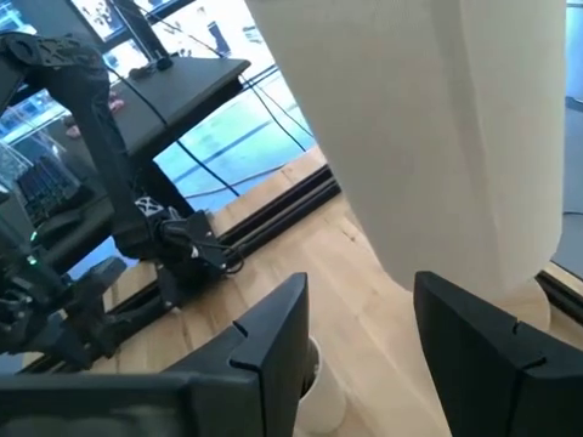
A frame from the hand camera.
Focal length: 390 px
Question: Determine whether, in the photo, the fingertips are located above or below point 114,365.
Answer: Above

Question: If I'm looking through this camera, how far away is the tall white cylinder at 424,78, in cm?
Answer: 16.6 cm

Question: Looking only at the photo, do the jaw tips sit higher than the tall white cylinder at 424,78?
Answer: No

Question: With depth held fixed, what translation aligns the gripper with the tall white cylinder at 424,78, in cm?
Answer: Right 2.9 cm; up 5.3 cm

